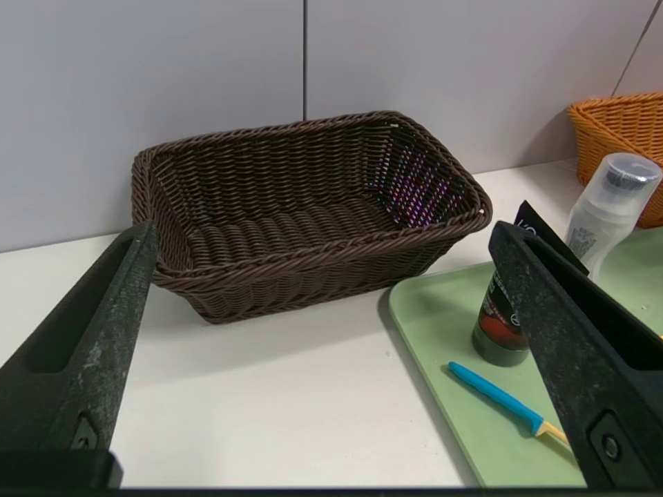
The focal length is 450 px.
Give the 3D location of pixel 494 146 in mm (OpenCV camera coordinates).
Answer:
(204, -130, 588)

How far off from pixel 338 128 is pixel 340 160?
0.134ft

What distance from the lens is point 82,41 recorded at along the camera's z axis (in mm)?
354

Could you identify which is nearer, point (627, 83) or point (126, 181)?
point (126, 181)

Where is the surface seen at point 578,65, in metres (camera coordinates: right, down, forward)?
(0.285, -0.214, 0.546)

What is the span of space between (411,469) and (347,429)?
0.052 m

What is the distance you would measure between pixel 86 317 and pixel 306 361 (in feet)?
1.034

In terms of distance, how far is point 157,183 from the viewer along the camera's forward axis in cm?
42.5

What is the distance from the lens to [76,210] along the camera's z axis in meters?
0.455

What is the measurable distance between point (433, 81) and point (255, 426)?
393mm

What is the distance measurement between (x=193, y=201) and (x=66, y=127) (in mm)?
140

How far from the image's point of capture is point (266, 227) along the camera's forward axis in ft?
1.616

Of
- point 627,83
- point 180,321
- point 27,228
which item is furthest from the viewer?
point 627,83

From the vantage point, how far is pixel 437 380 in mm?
373

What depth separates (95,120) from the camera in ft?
1.312

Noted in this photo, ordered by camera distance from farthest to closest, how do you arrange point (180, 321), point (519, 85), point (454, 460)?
point (519, 85) → point (180, 321) → point (454, 460)

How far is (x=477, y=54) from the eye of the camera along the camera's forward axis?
0.493m

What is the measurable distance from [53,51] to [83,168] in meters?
0.115

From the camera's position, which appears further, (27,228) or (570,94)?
(570,94)

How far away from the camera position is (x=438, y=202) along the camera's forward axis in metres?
0.445

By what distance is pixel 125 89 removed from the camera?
15.41 inches

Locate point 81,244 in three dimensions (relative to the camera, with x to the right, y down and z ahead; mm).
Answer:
(-283, -5, 475)

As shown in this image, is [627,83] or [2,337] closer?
[2,337]
